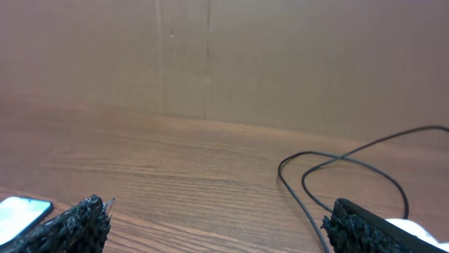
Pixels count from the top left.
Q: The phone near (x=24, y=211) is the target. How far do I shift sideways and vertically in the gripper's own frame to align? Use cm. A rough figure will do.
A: Shift 28cm to the left and 17cm down.
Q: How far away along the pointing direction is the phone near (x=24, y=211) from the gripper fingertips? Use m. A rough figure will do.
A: 0.16m in the pointing direction.
